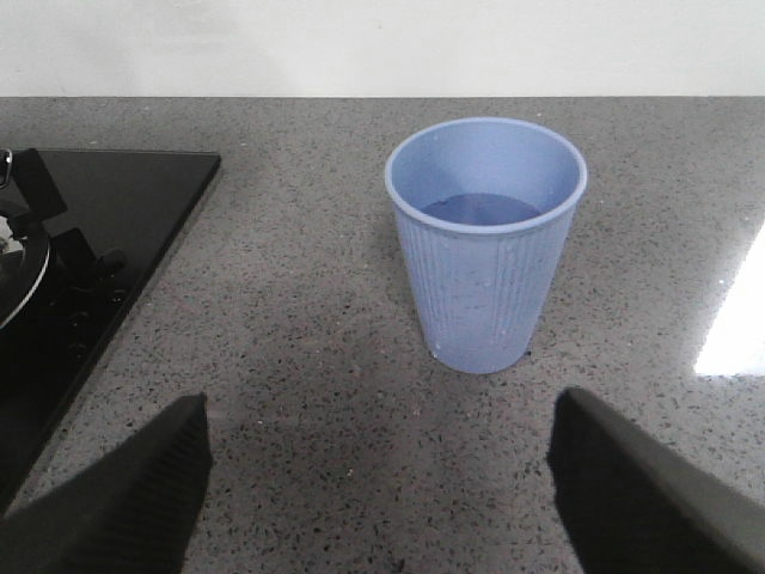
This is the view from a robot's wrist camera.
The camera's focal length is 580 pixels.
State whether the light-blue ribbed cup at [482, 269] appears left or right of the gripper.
Looks like right.

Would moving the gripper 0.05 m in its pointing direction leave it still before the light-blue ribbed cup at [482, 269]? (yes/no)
Yes

